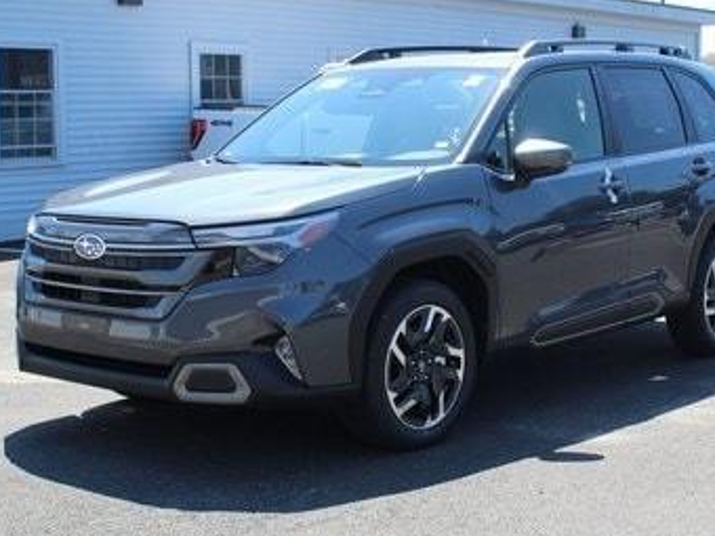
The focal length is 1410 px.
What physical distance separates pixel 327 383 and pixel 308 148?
1.69 m

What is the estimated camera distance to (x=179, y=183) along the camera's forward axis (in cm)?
666

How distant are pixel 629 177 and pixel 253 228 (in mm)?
2589

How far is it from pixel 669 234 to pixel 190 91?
43.0 ft

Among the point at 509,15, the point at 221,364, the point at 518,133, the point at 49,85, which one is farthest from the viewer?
the point at 509,15

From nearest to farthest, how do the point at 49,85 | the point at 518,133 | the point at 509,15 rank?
1. the point at 518,133
2. the point at 49,85
3. the point at 509,15

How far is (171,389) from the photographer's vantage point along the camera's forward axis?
19.4ft

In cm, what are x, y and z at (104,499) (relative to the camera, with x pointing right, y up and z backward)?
(-101, -92, -571)

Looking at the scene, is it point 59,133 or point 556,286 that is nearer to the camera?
point 556,286

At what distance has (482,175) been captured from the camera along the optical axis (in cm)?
667

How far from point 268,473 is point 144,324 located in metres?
0.83

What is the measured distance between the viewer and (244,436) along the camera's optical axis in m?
6.71

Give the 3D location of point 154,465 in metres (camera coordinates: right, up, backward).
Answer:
(-0.88, -0.86, -6.21)

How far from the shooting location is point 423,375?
251 inches

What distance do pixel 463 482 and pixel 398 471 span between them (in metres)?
0.32

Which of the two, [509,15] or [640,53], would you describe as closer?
[640,53]

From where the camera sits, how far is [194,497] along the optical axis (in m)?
5.73

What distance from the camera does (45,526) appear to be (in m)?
5.35

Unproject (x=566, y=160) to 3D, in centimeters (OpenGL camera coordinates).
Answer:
(101, 52, -679)

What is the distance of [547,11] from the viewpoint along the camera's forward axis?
89.8 feet

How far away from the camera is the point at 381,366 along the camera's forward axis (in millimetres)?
6113

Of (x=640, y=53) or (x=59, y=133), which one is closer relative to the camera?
(x=640, y=53)

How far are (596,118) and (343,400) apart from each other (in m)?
2.47
